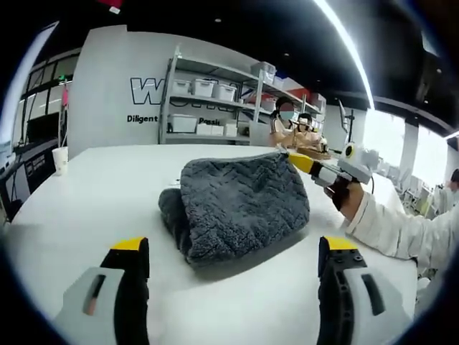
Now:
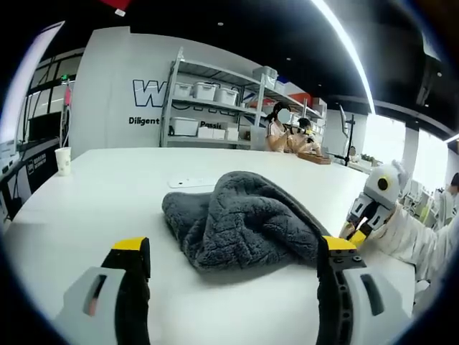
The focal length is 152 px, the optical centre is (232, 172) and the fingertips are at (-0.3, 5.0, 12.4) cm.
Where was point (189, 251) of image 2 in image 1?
[185, 248]
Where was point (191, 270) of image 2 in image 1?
[188, 267]
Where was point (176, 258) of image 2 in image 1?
[173, 256]
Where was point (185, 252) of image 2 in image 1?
[181, 249]
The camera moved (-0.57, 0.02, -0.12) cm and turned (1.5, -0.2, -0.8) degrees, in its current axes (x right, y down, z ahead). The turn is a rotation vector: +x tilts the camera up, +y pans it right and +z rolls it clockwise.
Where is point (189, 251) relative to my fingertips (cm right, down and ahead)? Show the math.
Match in image 1: (185, 248)
Lens distortion: too large to triangulate
Depth by eye ≈ 15.5 cm
Right of the camera ≈ -5.0 cm
Down from the camera ≈ 9.2 cm
Offset = (right, down, depth) − fingertips = (-5.0, 9.2, 15.5) − (-0.3, 5.0, 12.4) = (-4.7, 4.2, 3.1) cm
Between the fingers? no
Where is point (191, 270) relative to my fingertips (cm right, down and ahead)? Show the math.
Match in image 1: (188, 267)
Lens distortion: too large to triangulate
Depth by eye ≈ 14.8 cm
Right of the camera ≈ -4.8 cm
Down from the camera ≈ 11.6 cm
Offset = (right, down, depth) − fingertips = (-4.8, 11.6, 14.8) − (-0.3, 5.0, 12.4) = (-4.5, 6.6, 2.4) cm
Between the fingers? no
